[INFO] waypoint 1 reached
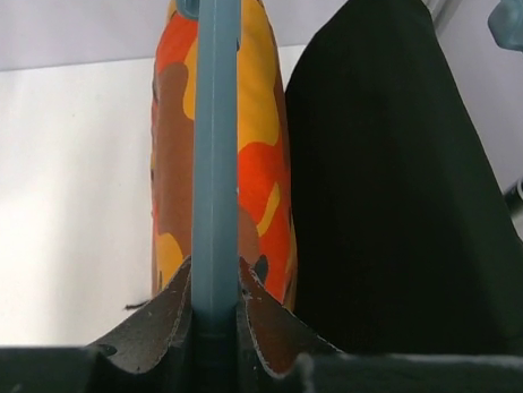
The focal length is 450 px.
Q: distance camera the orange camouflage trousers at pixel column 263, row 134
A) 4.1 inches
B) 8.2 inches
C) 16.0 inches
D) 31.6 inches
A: B)
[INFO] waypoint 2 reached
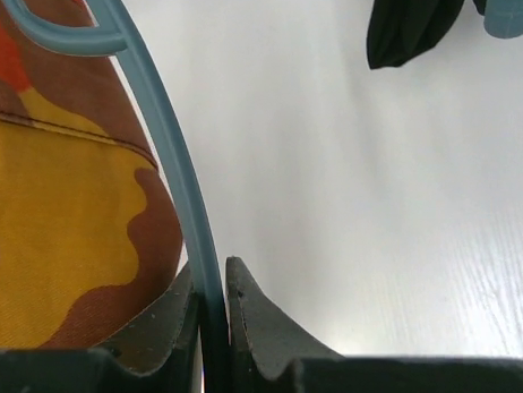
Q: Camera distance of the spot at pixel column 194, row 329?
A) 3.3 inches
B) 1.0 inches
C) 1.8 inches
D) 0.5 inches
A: A)
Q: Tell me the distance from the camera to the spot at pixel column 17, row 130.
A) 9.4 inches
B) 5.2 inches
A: B)
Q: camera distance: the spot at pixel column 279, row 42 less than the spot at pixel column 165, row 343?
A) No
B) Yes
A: A)
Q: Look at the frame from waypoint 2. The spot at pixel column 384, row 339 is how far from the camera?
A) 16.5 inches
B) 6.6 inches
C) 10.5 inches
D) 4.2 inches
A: A)
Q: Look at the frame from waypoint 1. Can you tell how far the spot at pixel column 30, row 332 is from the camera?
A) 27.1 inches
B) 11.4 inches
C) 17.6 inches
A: C)
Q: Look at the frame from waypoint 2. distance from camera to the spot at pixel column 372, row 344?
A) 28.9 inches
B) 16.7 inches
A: B)
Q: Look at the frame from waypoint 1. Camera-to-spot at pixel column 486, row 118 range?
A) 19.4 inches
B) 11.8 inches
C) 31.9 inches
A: A)
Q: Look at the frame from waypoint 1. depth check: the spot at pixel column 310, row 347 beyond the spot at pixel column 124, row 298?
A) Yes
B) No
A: B)
